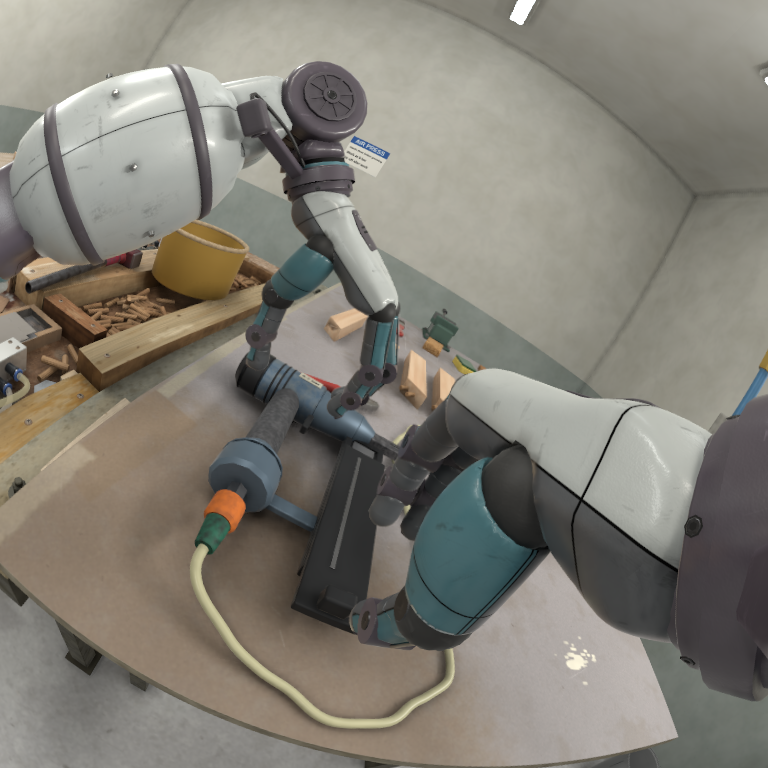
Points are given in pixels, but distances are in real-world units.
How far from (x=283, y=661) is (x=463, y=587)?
0.206 m

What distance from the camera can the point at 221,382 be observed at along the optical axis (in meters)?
0.467

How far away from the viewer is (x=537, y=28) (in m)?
1.509

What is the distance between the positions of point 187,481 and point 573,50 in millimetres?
3004

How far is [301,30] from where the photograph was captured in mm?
1901

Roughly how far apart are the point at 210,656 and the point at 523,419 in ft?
0.809

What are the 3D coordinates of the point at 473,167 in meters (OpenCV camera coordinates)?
(0.633, -1.531, 2.267)

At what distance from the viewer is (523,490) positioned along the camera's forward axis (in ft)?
0.280

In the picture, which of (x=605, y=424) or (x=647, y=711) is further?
(x=647, y=711)

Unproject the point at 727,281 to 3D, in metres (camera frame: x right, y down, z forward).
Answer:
(2.195, -0.655, 1.585)

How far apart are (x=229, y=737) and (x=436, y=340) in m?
1.489

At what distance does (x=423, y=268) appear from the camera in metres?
2.561

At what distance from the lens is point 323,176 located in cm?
27.0

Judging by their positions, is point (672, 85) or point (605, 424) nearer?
point (605, 424)

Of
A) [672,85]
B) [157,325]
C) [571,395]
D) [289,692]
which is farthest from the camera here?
[672,85]

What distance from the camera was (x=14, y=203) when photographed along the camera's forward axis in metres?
0.133

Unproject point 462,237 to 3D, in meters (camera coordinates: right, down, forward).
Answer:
(0.558, -1.041, 2.459)

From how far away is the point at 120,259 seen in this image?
581mm

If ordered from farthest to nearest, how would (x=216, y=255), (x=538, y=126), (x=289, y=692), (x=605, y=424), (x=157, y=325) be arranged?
(x=538, y=126) → (x=216, y=255) → (x=157, y=325) → (x=289, y=692) → (x=605, y=424)

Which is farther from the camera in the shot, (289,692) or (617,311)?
(617,311)

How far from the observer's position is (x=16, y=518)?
161mm

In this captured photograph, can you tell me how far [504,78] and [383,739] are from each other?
3205 millimetres

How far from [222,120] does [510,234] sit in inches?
102.78
